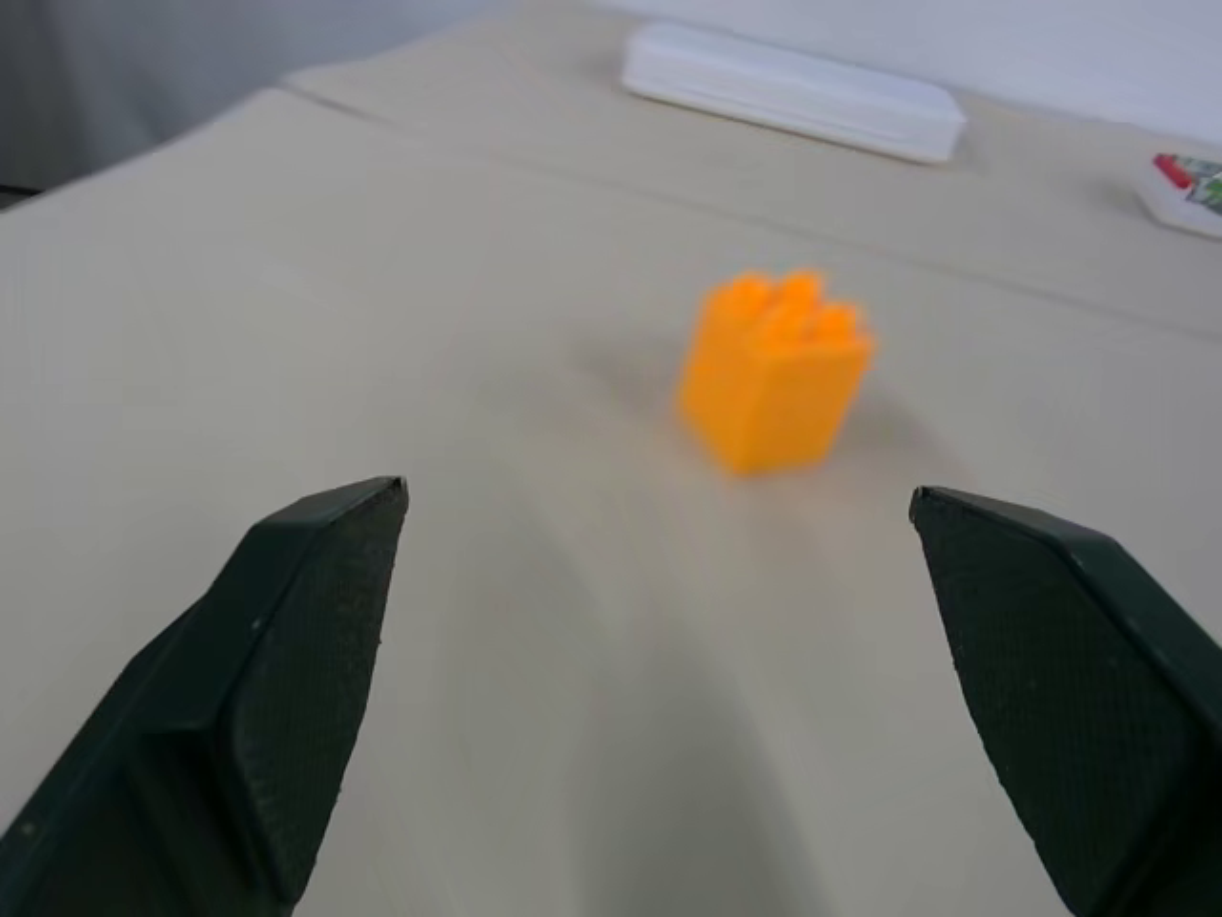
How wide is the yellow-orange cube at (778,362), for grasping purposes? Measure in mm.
42 millimetres

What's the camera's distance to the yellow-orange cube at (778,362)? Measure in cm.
17.3 centimetres

